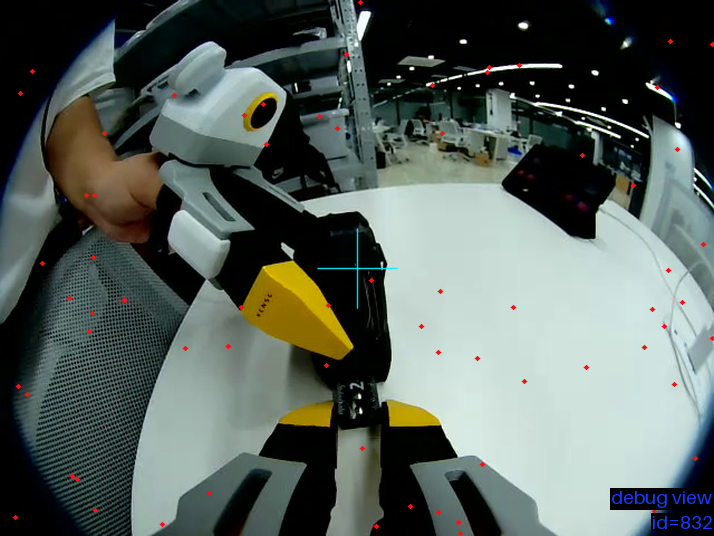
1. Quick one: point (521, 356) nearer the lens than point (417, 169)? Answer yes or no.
Yes
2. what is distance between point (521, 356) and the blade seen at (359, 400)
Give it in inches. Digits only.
4.6
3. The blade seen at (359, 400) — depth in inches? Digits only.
4.4
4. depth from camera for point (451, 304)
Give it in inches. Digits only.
7.2
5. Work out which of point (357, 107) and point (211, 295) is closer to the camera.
point (211, 295)
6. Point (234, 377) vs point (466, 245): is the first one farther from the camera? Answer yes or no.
No
